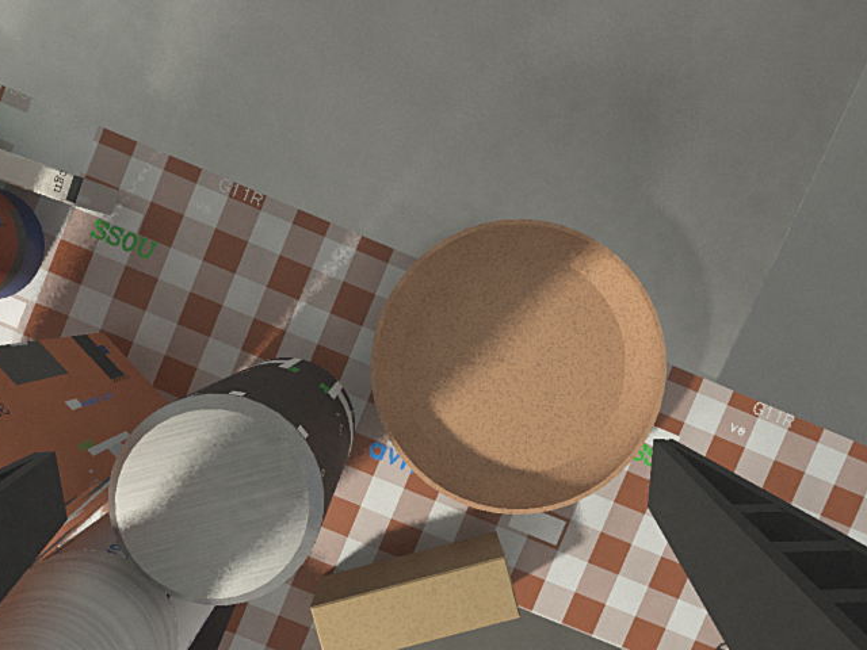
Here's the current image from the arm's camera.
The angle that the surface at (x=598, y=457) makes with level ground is 44 degrees.
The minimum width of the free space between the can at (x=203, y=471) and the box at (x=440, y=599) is 44 millimetres.
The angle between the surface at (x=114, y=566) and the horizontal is 90 degrees.
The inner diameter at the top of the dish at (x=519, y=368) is 131 millimetres.
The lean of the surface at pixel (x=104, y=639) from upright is 26 degrees.
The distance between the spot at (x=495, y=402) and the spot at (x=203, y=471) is 155 millimetres.
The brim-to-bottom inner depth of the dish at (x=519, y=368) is 16 millimetres.
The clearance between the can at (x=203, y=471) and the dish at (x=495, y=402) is 12 millimetres.
